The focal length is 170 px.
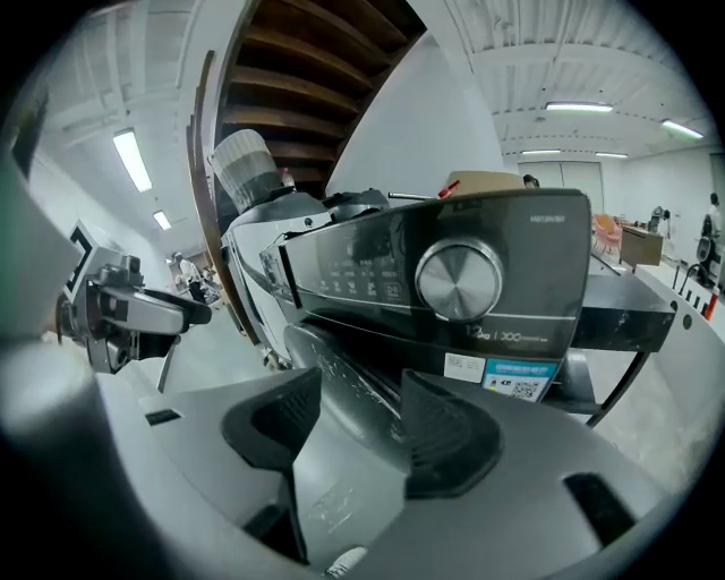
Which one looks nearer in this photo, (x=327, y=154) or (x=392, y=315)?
(x=392, y=315)

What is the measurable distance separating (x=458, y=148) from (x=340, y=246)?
1583mm

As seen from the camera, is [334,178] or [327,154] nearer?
[327,154]

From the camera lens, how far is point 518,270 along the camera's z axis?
0.315 feet

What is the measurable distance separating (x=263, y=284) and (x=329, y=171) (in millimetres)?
1639

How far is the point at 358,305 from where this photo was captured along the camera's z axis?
0.690 ft

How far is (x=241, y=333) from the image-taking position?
1832 millimetres

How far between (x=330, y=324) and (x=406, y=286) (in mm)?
125

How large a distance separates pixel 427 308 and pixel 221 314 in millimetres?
4164

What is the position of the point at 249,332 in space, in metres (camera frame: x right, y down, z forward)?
(-1.195, 0.474, 1.574)

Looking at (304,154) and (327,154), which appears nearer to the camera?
(304,154)

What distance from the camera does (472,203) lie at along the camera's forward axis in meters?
0.103

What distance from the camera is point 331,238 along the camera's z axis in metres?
0.201

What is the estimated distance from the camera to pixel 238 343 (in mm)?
1742

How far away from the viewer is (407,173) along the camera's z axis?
1.346 m

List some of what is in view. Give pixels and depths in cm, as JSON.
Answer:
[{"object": "dial", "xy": [459, 281], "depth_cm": 11.6}]

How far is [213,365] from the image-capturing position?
4.680 feet

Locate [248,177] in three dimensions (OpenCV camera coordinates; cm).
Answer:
(-62.6, -60.1, 73.4)
